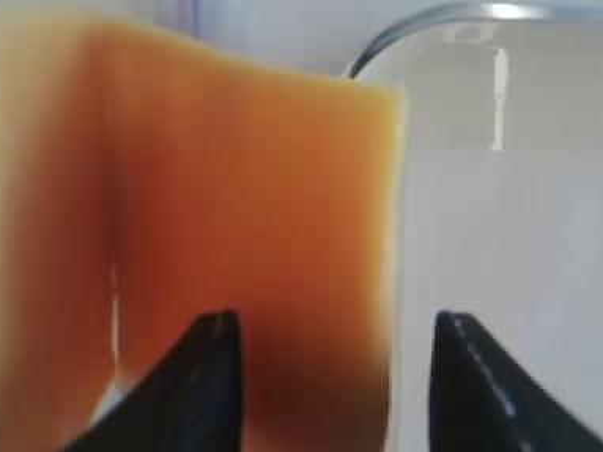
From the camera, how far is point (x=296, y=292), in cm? 11.6 centimetres
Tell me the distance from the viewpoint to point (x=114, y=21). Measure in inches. 6.1 inches
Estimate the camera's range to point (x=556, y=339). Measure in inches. 7.5 inches
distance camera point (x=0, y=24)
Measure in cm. 16.6 centimetres
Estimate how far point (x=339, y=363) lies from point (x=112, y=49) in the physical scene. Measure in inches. 2.8 inches
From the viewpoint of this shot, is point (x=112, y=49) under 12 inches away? yep
